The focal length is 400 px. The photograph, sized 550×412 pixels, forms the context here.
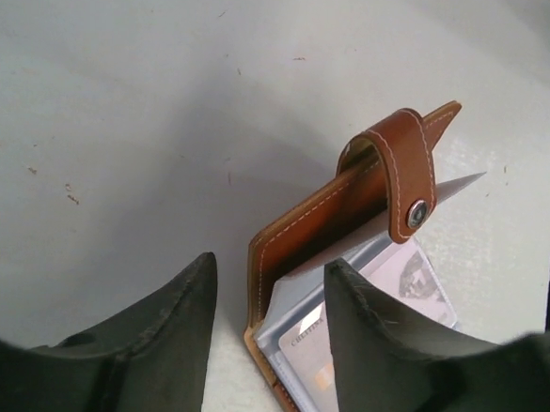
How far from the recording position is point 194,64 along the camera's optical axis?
17.1 centimetres

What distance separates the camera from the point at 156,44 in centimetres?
16.5

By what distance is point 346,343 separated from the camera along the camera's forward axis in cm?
10.3

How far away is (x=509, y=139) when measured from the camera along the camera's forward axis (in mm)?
259

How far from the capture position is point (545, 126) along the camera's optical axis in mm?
278

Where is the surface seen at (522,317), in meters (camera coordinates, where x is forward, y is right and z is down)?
(0.248, 0.154, 0.070)

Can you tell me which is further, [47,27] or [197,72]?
[197,72]

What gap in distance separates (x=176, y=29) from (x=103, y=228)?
8.7 centimetres

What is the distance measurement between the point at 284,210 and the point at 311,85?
0.207 feet

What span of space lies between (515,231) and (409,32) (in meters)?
0.139

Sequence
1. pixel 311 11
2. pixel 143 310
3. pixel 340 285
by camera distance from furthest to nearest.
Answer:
pixel 311 11 → pixel 340 285 → pixel 143 310

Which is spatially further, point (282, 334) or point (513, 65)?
point (513, 65)

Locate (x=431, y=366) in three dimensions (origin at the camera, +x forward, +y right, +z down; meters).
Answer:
(0.048, 0.019, 0.019)

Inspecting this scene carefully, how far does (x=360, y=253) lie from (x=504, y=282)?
0.117 meters

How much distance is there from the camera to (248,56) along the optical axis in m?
0.183

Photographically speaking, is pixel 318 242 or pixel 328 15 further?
pixel 328 15

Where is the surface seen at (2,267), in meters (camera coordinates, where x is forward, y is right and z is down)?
(0.134, -0.092, 0.021)

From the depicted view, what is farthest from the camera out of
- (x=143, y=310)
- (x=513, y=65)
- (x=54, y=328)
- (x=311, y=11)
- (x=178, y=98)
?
(x=513, y=65)

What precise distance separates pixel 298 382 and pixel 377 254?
6.8 centimetres

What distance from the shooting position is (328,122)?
198mm

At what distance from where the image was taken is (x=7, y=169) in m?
0.138

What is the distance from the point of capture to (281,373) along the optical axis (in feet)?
0.547

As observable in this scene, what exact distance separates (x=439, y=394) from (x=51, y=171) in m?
0.142
